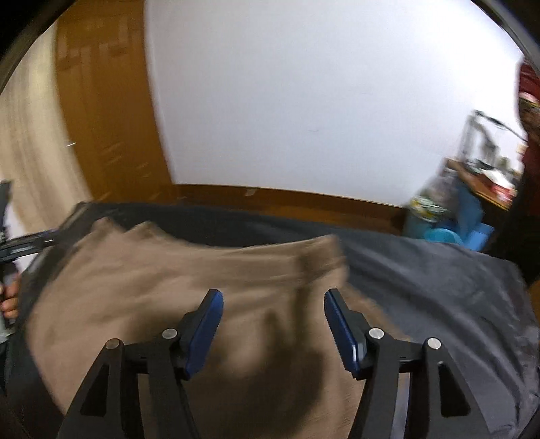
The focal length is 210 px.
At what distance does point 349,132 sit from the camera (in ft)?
3.710

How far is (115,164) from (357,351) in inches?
63.19

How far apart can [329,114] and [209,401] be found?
4.455 feet

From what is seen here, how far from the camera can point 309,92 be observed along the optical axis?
1.018 m

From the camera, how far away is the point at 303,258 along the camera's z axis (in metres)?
0.219

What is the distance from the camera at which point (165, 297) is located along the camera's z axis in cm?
18.7

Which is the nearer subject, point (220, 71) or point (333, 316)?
point (333, 316)

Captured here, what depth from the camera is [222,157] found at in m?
1.479

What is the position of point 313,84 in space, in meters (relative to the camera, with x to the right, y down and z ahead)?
(0.239, -0.893, 0.977)

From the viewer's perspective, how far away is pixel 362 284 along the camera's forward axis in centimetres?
22.2

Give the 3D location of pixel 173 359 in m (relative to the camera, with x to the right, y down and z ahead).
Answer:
(-0.037, 0.046, 0.061)

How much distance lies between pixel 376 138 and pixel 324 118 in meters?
0.358

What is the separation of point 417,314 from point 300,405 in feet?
0.532

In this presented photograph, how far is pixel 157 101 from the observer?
48.31 inches

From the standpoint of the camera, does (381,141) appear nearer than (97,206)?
No

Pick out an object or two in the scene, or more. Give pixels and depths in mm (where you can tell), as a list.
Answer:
- cluttered wooden table (483, 188)
- blue bin (429, 220): 1080 mm

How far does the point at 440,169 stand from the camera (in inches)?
41.30

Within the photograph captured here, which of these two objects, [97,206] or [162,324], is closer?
[162,324]
